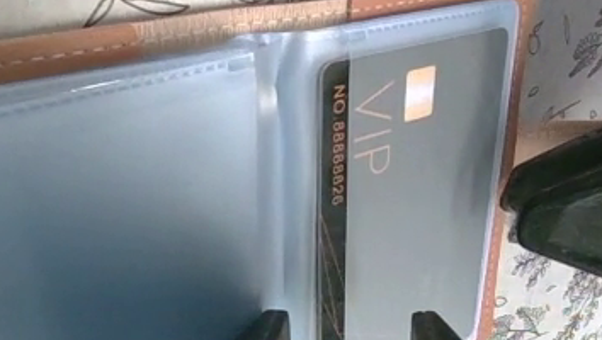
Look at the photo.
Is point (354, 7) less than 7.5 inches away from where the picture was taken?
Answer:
Yes
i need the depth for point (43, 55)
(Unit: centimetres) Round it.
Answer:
11
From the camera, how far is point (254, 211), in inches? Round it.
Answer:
5
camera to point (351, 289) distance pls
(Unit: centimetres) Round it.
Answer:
16
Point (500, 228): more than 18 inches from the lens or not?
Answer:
No
